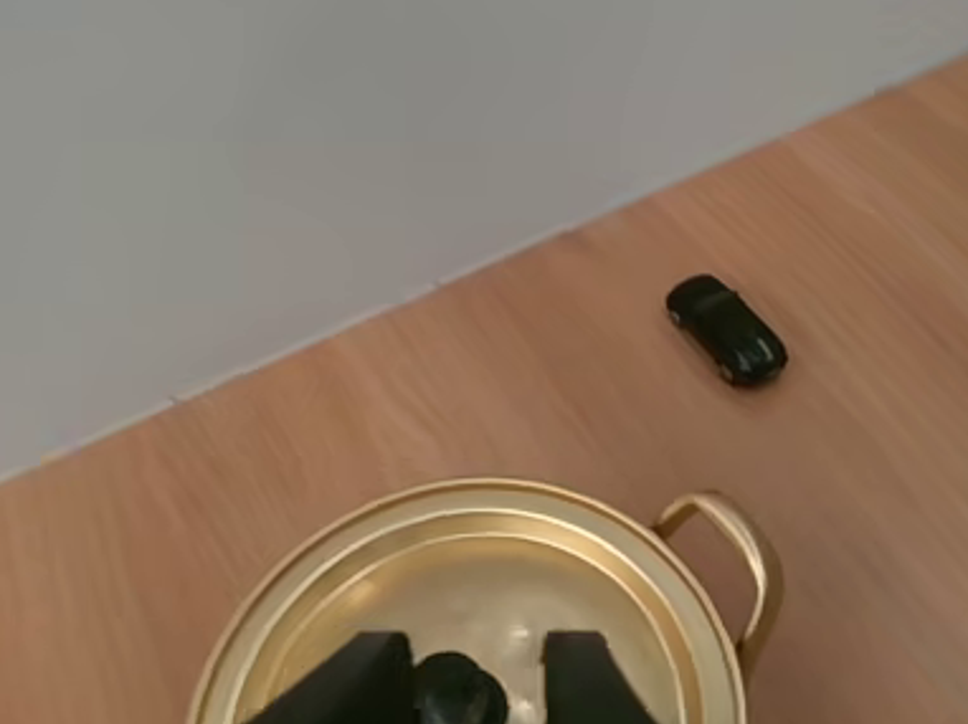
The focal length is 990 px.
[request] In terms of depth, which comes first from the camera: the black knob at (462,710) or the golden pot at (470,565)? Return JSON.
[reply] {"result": "black knob"}
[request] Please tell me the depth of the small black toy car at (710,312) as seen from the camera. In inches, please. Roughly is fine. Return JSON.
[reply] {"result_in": 18}
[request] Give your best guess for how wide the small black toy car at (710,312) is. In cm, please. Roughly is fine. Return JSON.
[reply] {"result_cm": 3}
